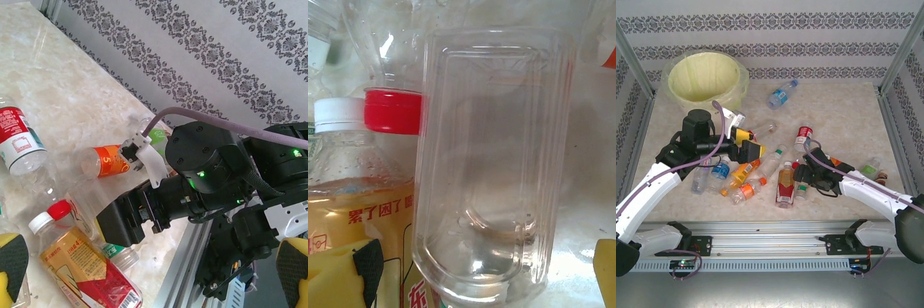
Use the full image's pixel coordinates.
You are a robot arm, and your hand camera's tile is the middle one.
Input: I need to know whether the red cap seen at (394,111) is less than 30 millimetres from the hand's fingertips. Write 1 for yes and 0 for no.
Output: 0
